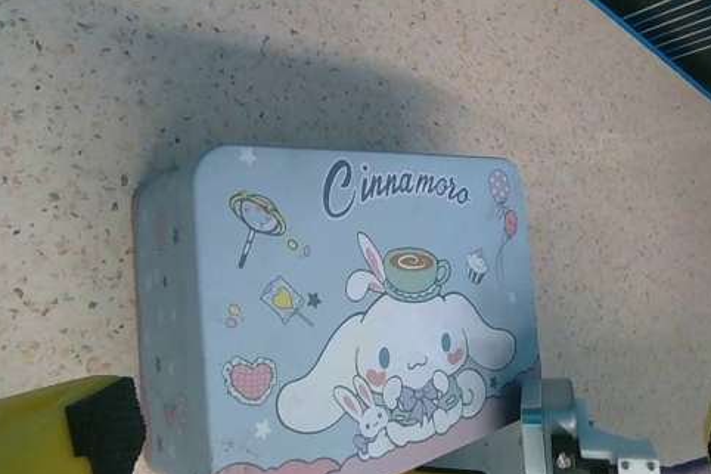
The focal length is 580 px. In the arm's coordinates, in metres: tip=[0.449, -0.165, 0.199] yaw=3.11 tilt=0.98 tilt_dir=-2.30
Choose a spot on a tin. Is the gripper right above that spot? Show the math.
Tin: pixel (353, 287)
Spot straight below the gripper: (94, 356)
Gap right in the image ~ 0.068 m
Gap up in the image ~ 0.027 m
Image right, in the arm's axes = (cos(yaw), sin(yaw)) = (cos(3.11), sin(3.11)) = (-1.000, 0.032)
Image up, in the arm's axes = (-sin(yaw), cos(yaw)) = (-0.032, -1.000)
Move = gap right * image right + gap up * image up = 0.068 * (-1.000, 0.032) + 0.027 * (-0.032, -1.000) = (-0.069, -0.025) m
Goal = tip + move = (0.449, -0.165) + (-0.069, -0.025) = (0.380, -0.190) m
Length of the move = sqrt((-0.069)**2 + (-0.025)**2) = 0.073 m
Lined up (within 0.02 m)? 0.073 >= 0.02, so no
